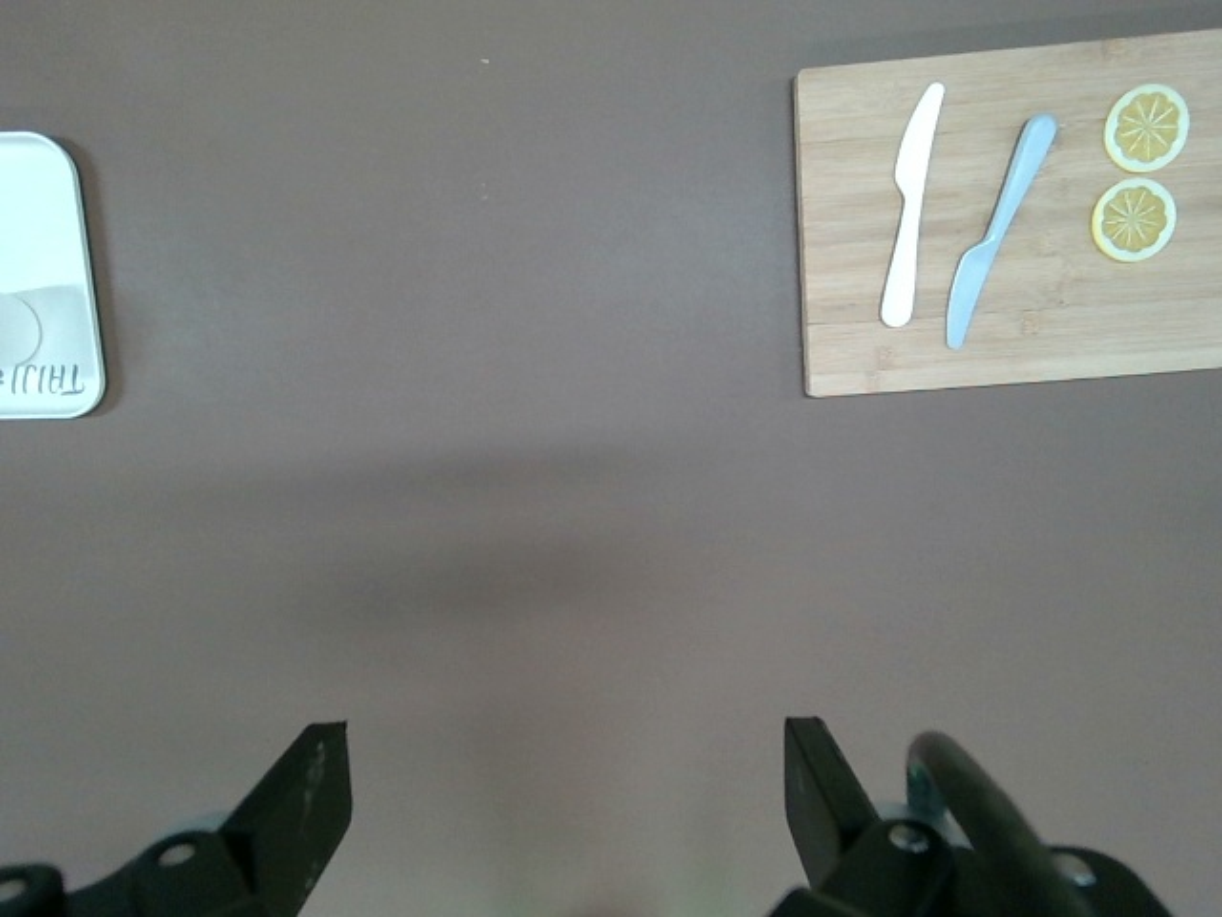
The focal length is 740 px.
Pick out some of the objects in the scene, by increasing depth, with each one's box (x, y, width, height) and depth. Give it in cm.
1. lemon slice: [1104, 84, 86, 90], 53.3 cm
2. light blue knife: [947, 115, 111, 235], 53.3 cm
3. white knife: [880, 82, 65, 245], 53.9 cm
4. lemon slice: [1090, 178, 86, 84], 54.3 cm
5. wooden cutting board: [796, 29, 426, 366], 55.5 cm
6. white tray: [0, 132, 105, 286], 59.5 cm

